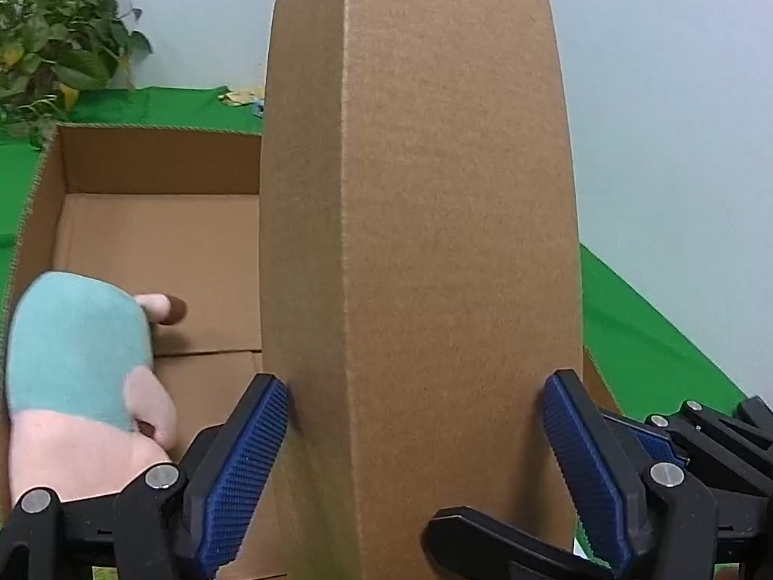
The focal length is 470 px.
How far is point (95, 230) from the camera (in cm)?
37.4
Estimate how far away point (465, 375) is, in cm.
10.7
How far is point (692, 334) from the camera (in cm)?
70.0
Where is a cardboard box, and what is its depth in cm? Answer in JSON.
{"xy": [418, 250], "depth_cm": 10.6}
